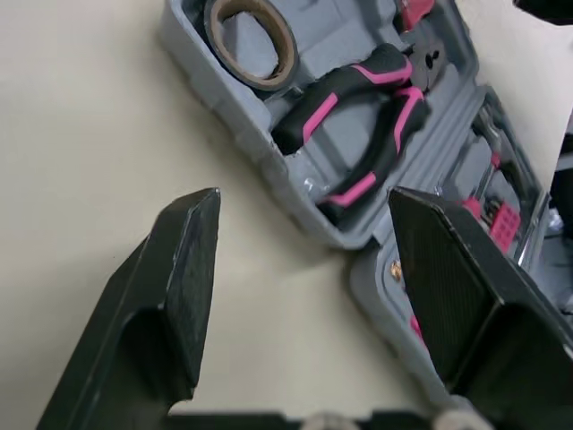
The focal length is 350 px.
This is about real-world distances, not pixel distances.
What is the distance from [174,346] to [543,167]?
372 millimetres

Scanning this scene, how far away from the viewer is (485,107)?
25.4 cm

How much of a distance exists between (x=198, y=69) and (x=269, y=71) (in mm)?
32

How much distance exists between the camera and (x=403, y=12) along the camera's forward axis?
215mm

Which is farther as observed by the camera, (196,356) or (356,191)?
(356,191)

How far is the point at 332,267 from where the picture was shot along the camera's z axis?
0.163m

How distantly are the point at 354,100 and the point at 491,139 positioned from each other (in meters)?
0.135

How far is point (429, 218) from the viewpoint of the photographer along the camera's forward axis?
7.5 centimetres

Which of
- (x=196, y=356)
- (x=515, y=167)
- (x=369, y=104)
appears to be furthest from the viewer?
(x=515, y=167)

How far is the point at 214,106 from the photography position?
0.143 m

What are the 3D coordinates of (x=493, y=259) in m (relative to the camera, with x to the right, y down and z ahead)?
(0.036, 0.008, 0.061)

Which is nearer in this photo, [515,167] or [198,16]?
[198,16]

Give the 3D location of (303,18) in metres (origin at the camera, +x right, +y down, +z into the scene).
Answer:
(0.008, -0.098, 0.173)

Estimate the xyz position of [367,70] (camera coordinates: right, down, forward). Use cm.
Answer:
(4.0, -7.4, 17.8)

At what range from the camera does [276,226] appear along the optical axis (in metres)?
0.151

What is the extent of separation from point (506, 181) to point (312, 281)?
0.635 feet

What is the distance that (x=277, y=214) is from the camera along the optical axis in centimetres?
15.3

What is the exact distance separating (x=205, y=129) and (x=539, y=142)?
1.086ft

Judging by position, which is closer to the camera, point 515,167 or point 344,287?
point 344,287

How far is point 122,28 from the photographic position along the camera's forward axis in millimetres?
131

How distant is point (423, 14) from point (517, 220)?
159 mm

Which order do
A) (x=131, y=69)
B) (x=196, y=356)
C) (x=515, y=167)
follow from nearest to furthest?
(x=196, y=356)
(x=131, y=69)
(x=515, y=167)

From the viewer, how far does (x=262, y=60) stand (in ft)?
0.500
